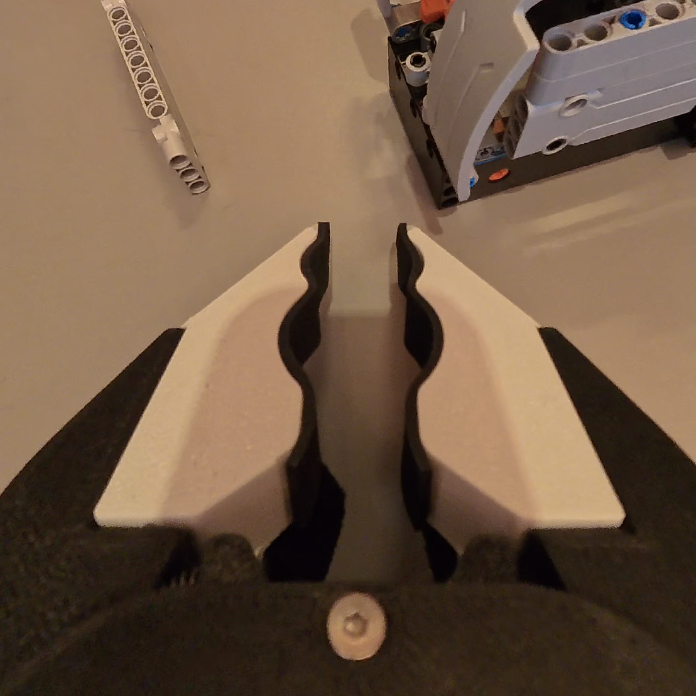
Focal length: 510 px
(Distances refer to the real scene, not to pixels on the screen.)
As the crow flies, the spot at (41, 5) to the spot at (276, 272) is 0.203 metres.
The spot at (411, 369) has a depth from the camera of 0.159 metres.
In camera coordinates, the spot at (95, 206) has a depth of 0.183 metres.
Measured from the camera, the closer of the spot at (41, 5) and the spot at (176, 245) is the spot at (176, 245).
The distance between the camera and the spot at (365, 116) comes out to 0.179 metres.
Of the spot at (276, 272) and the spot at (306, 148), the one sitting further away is the spot at (306, 148).
